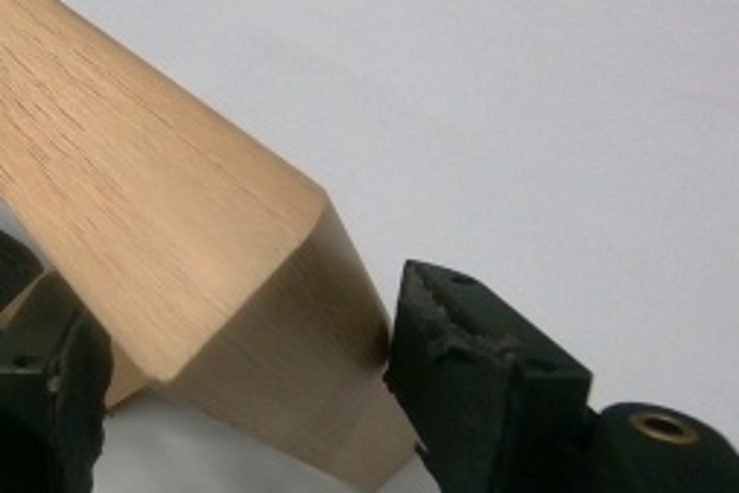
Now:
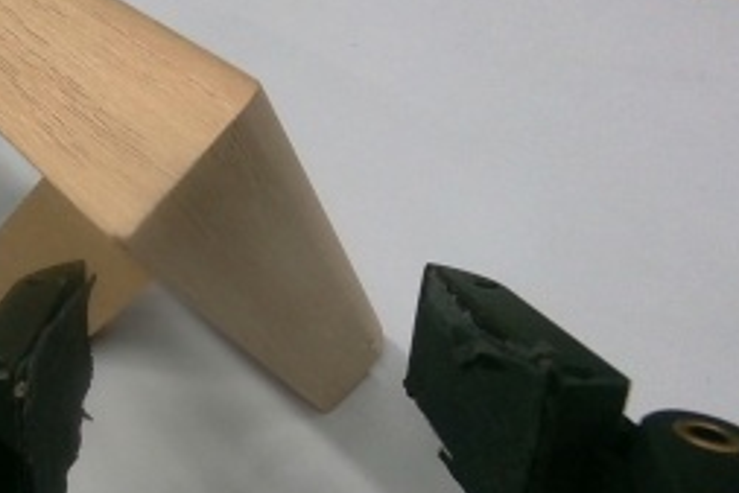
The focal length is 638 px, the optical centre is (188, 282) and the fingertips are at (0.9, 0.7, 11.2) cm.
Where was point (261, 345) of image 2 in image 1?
[305, 450]
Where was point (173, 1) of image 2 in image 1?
[206, 18]
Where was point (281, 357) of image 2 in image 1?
[327, 454]
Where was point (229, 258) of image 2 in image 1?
[279, 380]
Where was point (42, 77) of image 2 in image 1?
[74, 168]
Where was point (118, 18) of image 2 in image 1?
[162, 105]
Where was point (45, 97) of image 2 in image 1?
[77, 194]
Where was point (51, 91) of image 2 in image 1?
[84, 187]
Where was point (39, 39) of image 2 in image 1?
[72, 121]
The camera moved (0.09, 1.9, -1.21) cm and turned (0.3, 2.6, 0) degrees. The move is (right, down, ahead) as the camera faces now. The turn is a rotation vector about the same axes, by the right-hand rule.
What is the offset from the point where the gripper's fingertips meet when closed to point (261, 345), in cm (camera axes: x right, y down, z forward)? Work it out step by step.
Match in image 1: (305, 450)
Lens distortion: small
Corrected for the turn = (305, 450) rotated by (-0.3, -2.6, 0) degrees = (275, 452)
Shift in y = 452 - 345 = 107 px
Pixels from centre = 452 - 282 = 170 px
Depth = (focal length · move down - pixels from centre · move ahead) / shift = (638 · 1.9 - 170 · (-1.21)) / 107 = (1212.2 - (-205.7)) / 107 = 1417.9 / 107 = 13.3 cm
Right of the camera = (x - centre x) · depth / focal length = (261 - 188) · 13.3 / 638 = 1.5 cm
Down from the camera = (y - centre y) · depth / focal length = (345 - 282) · 13.3 / 638 = 1.3 cm
From the fingertips = (right, down, depth) - fingertips = (1.5, 1.3, 13.3) - (0.9, 0.7, 11.2) = (0.6, 0.6, 2.1) cm
If I closed now, would that point be between the fingertips? no
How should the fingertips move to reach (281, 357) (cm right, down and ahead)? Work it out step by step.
Match in image 1: (327, 454)
Lens distortion: small
Corrected for the turn = (327, 454) rotated by (-0.3, -2.6, 0) degrees = (297, 456)
Shift in y = 456 - 357 = 99 px
Pixels from centre = 456 - 282 = 174 px
Depth = (focal length · move down - pixels from centre · move ahead) / shift = (638 · 1.9 - 174 · (-1.21)) / 99 = (1212.2 - (-210.54)) / 99 = 1422.74 / 99 = 14.4 cm
Right of the camera = (x - centre x) · depth / focal length = (281 - 188) · 14.4 / 638 = 2.1 cm
Down from the camera = (y - centre y) · depth / focal length = (357 - 282) · 14.4 / 638 = 1.7 cm
From the fingertips = (right, down, depth) - fingertips = (2.1, 1.7, 14.4) - (0.9, 0.7, 11.2) = (1.2, 1.0, 3.2) cm
If I closed now, would that point be between the fingertips? no
